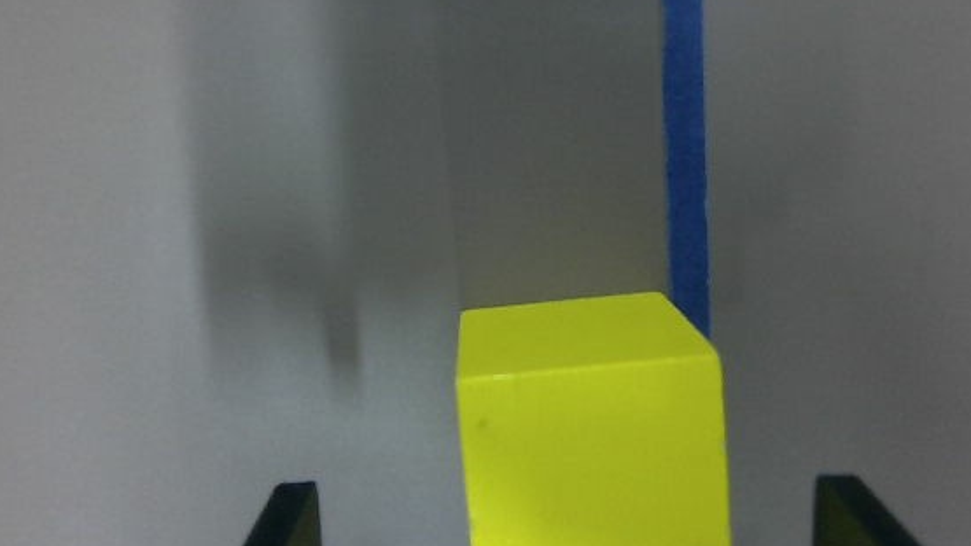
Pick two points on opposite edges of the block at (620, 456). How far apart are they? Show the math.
Real span ≈ 4.9 cm
Edge pixels: (463, 472), (723, 447)
Apparent span = √((723 − 463)² + (472 − 447)²) = 261 px
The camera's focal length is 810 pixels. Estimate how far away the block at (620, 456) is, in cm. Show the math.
Distance from the camera = focal length × real span ÷ apparent span = 810 × 4.9 ÷ 261 = 15.2 cm
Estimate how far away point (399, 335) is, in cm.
19.8
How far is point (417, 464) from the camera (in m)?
0.20
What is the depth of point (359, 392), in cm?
19.9
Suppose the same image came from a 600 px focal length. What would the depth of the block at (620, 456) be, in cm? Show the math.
Distance from the camera = focal length × real span ÷ apparent span = 600 × 4.9 ÷ 261 = 11.3 cm
